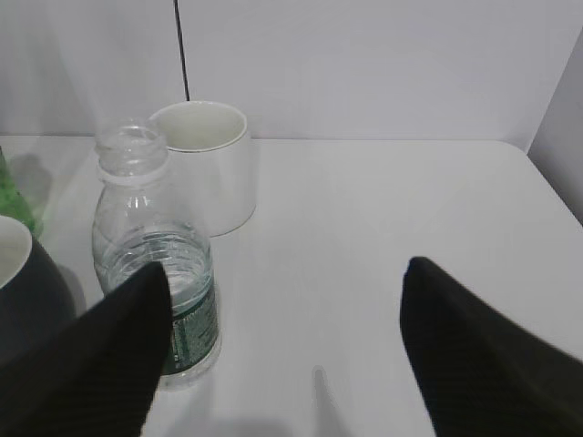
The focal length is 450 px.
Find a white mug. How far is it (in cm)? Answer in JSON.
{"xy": [213, 154], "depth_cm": 33.0}
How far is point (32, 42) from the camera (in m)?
0.44
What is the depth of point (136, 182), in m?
0.19
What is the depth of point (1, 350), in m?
0.24
